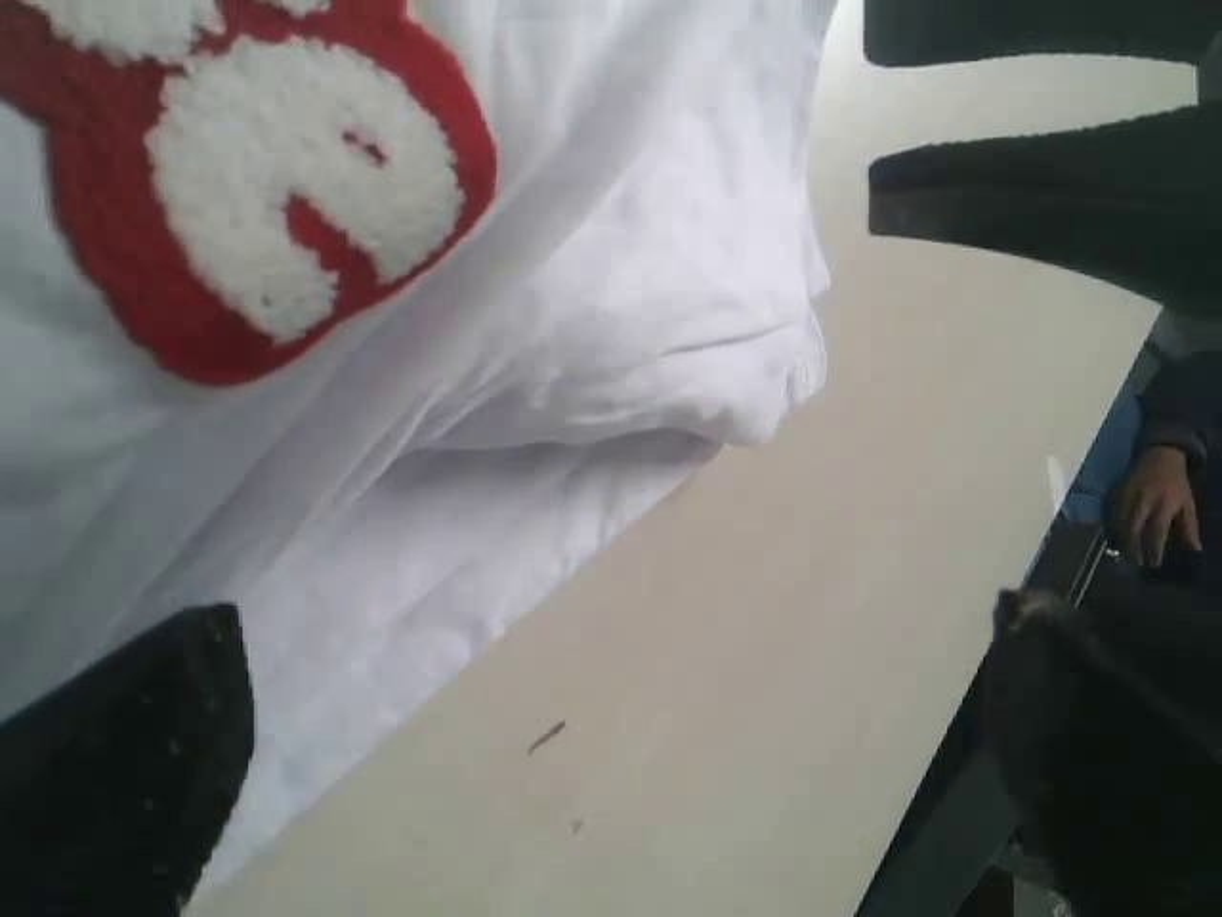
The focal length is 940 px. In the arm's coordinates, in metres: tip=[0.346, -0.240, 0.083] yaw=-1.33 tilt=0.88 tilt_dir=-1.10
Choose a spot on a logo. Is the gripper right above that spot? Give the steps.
Logo: at (249, 170)
Where the gripper would land: (300, 549)
Error right in the picture ~ -0.015 m
Error up in the picture ~ 0.062 m
Picture right, in the arm's axes = (cos(yaw), sin(yaw)) = (cos(-1.33), sin(-1.33)) = (0.238, -0.971)
Picture up, in the arm's axes = (-sin(yaw), cos(yaw)) = (0.971, 0.238)
Move = error right * picture right + error up * picture up = -0.015 * (0.238, -0.971) + 0.062 * (0.971, 0.238) = (0.057, 0.029) m
Goal = tip + move = (0.346, -0.240) + (0.057, 0.029) = (0.403, -0.211) m
Length of the move = sqrt(0.057**2 + 0.029**2) = 0.064 m
Lined up (within 0.02 m)? 0.064 >= 0.02, so no
